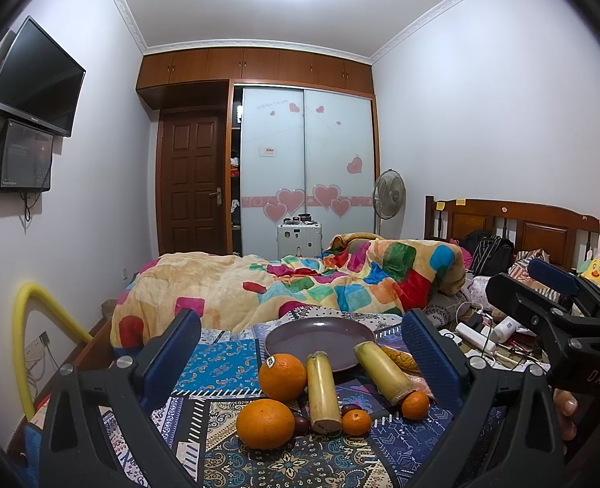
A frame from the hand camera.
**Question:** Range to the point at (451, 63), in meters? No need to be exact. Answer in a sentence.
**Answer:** I'd estimate 1.2 m.

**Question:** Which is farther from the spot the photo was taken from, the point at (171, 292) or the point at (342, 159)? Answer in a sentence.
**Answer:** The point at (342, 159) lies farther out.

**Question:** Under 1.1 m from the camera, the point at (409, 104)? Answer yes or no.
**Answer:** no

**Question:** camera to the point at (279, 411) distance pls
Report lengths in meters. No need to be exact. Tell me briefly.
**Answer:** Close to 0.2 m.

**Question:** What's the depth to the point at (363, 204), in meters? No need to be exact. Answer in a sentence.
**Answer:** The point at (363, 204) sits about 2.4 m away.

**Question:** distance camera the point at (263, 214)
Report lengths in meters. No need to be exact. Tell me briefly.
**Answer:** Roughly 2.2 m.

